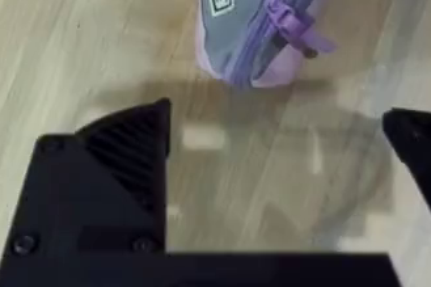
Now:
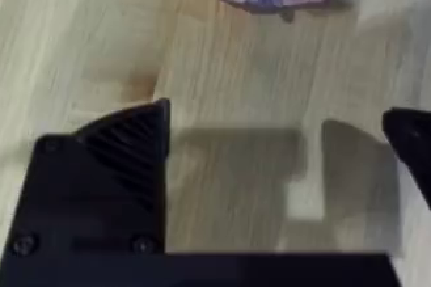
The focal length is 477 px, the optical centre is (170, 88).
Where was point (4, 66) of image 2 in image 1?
[20, 110]
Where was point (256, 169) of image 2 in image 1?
[214, 216]
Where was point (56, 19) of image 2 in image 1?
[64, 74]
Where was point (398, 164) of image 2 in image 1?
[335, 224]
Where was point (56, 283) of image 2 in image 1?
on the gripper
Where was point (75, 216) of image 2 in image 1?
on the gripper
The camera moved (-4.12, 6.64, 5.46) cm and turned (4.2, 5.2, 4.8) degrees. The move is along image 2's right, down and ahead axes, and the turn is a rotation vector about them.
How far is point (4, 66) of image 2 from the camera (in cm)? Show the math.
Same point in image 1: (20, 110)
Lens distortion: small
Without the rotation = (20, 110) rotated by (-4.2, -5.2, -4.8) degrees = (-26, 161)
Shift in y = 161 - 66 = 95 px
Pixels from centre = 161 - 88 = 73 px
Depth = (focal length * move down - pixels from centre * move ahead) / shift = (477 * 6.64 - 73 * 5.46) / 95 = (3167.28 - 398.58) / 95 = 2768.7 / 95 = 29.1 cm
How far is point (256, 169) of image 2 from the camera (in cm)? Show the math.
Same point in image 1: (214, 216)
Lens distortion: small
Without the rotation = (214, 216) rotated by (-4.2, -5.2, -4.8) degrees = (183, 251)
Shift in y = 251 - 169 = 82 px
Pixels from centre = 251 - 88 = 163 px
Depth = (focal length * move down - pixels from centre * move ahead) / shift = (477 * 6.64 - 163 * 5.46) / 82 = (3167.28 - 889.98) / 82 = 2277.3 / 82 = 27.8 cm
